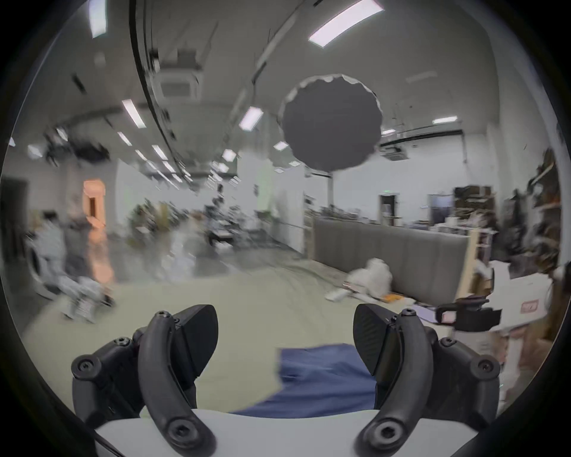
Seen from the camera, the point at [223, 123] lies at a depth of 5.81 m.
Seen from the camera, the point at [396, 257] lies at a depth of 0.76 m.
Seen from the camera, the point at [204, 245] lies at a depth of 4.12 m.
